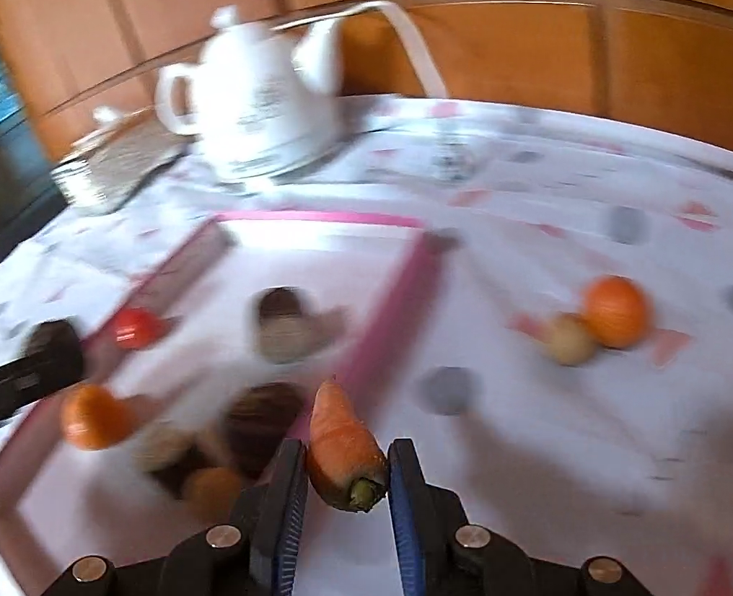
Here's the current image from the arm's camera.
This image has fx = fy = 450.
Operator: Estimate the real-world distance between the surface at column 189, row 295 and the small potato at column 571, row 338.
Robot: 265 millimeters
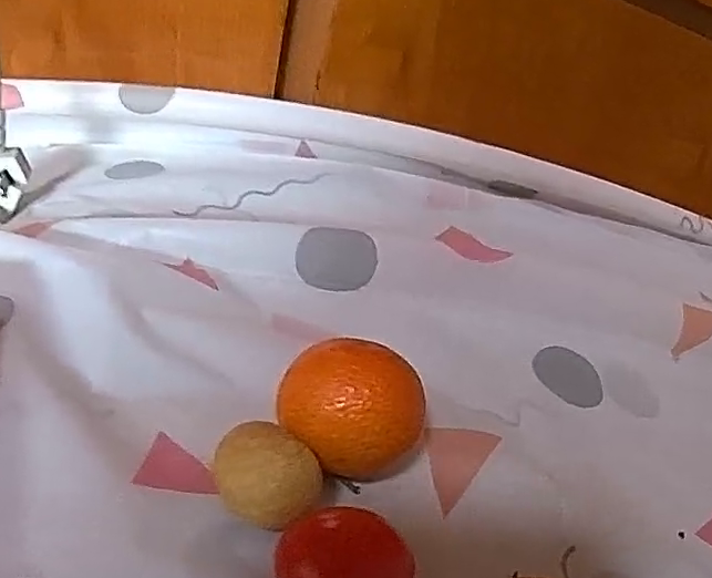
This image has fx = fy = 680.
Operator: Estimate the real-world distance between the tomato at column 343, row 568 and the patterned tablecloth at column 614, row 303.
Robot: 194 millimeters
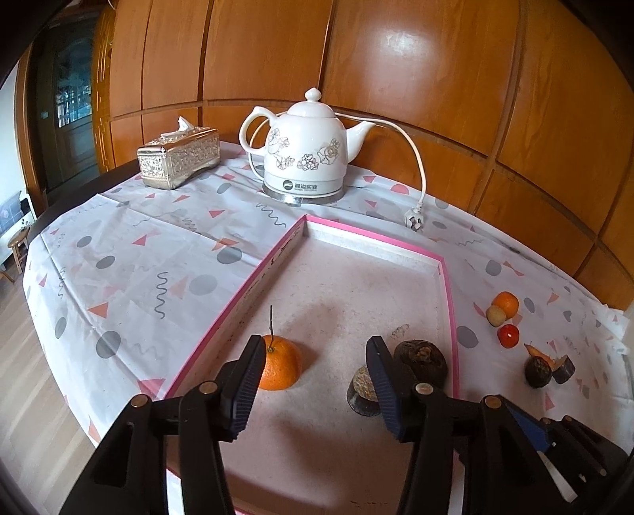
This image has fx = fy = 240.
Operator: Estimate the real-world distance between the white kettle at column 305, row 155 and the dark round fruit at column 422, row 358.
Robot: 320 millimeters
